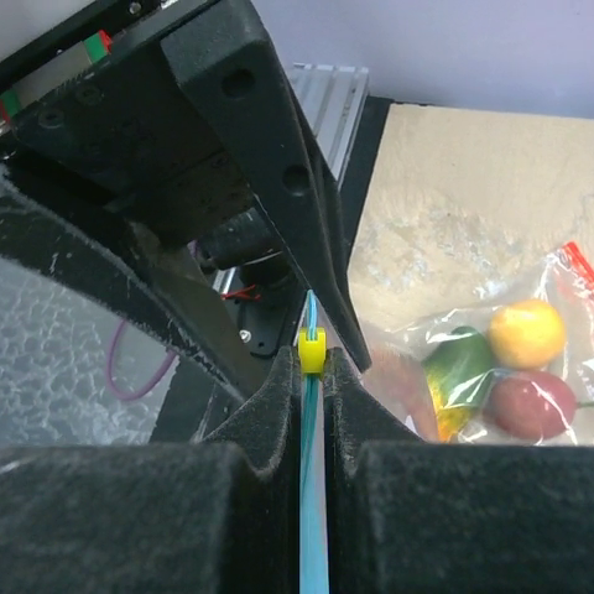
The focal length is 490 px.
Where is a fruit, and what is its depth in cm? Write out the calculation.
Location: (527, 328)
Endpoints: (517, 304), (538, 368)
Span in the image = sqrt((538 - 517)^2 + (368 - 304)^2) = 67 px
Real span: about 5.9 cm
Depth = focal length * real span / span in the image = 490 * 5.9 / 67 = 43.1 cm
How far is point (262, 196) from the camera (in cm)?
13.1
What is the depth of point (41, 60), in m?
0.108
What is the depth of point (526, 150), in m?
0.545
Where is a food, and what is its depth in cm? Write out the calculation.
Location: (459, 370)
Endpoints: (429, 357), (482, 406)
Span in the image = sqrt((482 - 429)^2 + (406 - 357)^2) = 72 px
Real span: about 5.9 cm
Depth = focal length * real span / span in the image = 490 * 5.9 / 72 = 40.2 cm
